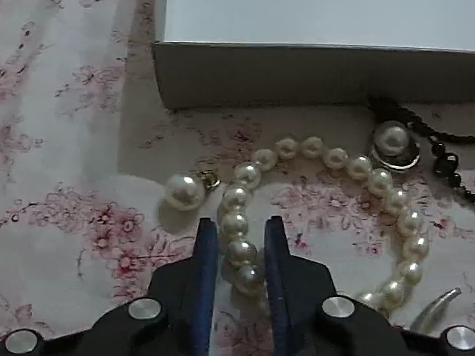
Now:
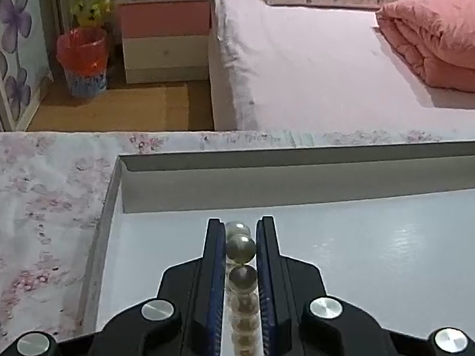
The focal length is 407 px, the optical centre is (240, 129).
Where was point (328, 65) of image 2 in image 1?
out of view
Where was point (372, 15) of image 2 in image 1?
out of view
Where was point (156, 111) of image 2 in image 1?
out of view
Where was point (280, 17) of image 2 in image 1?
out of view
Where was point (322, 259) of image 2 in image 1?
out of view
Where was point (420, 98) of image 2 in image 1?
out of view
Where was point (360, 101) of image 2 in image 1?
out of view
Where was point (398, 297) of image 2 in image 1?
out of view
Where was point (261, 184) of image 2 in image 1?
out of view
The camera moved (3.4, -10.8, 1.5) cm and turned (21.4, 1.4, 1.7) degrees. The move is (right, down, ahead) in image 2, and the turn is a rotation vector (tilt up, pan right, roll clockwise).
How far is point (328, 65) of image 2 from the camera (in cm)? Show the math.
In image 1: out of view, so can't triangulate
Estimated depth ≈ 123.3 cm
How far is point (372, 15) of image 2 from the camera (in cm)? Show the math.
In image 1: out of view, so can't triangulate
Estimated depth ≈ 166.8 cm
